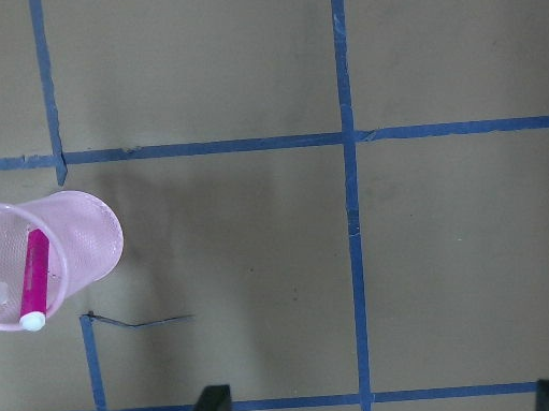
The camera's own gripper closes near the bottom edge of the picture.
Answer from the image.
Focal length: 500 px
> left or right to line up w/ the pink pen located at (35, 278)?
In this image, the pink pen located at (35, 278) sits on the gripper's left.
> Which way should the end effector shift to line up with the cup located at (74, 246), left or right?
To center on the cup located at (74, 246), the arm must translate left.
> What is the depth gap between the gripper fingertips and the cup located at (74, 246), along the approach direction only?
Ignoring sideways offset, the cup located at (74, 246) is ahead of the fingertips along the approach axis by 0.198 metres.
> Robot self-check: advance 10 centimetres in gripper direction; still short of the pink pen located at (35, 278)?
Yes
